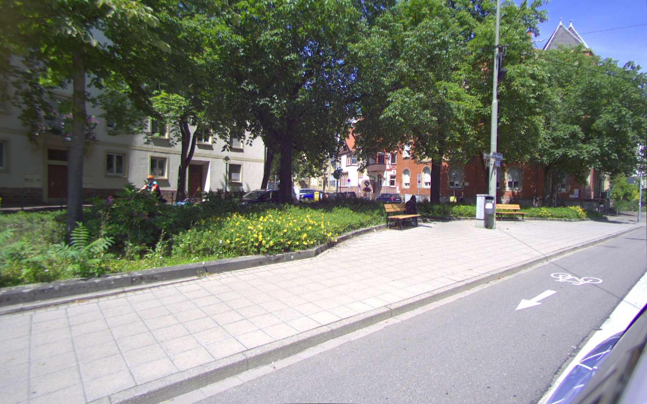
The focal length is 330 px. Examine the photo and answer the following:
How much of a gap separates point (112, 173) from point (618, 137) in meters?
32.7

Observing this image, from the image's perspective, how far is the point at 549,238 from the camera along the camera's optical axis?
10905 mm

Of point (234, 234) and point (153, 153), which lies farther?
point (153, 153)

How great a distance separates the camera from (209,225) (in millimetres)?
6339

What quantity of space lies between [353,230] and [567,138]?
81.8 feet

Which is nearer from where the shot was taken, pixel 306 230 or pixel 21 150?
pixel 306 230

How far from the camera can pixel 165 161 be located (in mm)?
25933

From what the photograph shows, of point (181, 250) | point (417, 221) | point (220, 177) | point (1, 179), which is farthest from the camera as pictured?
point (220, 177)

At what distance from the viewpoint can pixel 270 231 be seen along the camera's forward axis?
20.9 feet

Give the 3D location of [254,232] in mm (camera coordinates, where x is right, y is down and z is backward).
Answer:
(-1186, 612, -6174)

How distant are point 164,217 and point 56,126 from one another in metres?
19.4

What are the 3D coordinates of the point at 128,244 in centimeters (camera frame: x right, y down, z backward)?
(-323, 76, -567)

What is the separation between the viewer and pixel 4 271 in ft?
15.5

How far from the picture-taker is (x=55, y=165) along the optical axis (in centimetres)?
2028

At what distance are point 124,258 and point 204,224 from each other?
4.64 feet

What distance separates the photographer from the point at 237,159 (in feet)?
99.8

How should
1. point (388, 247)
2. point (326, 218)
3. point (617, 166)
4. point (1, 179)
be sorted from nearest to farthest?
point (388, 247) → point (326, 218) → point (1, 179) → point (617, 166)

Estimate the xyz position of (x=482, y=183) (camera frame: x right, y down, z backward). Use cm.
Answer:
(1887, -160, -3870)

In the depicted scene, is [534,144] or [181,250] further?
[534,144]

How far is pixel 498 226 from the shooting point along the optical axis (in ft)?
45.7

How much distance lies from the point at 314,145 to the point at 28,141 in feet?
45.3

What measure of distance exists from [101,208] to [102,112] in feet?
68.1

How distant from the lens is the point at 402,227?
11.3m
